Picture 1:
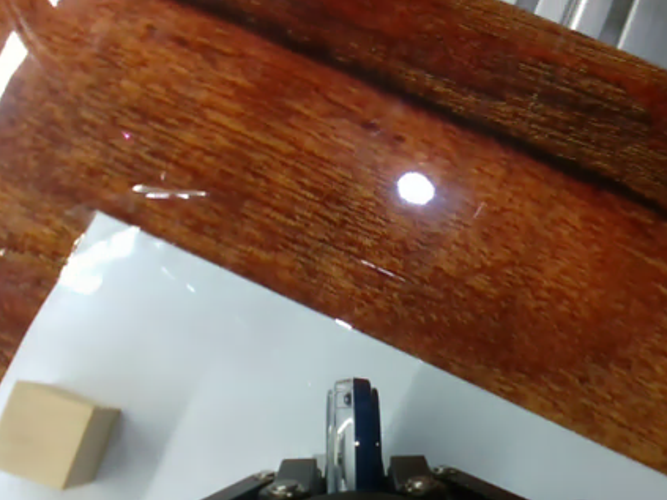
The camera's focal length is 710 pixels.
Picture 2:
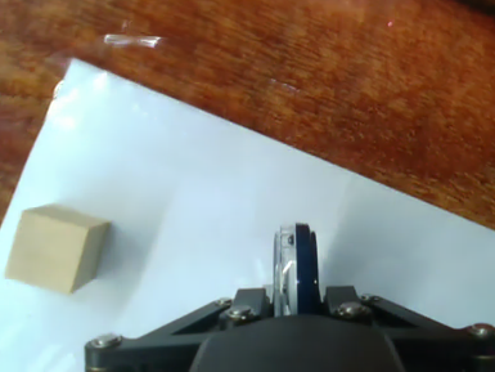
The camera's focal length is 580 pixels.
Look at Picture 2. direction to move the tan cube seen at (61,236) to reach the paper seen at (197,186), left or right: right
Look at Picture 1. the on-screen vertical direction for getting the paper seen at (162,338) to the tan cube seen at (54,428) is down
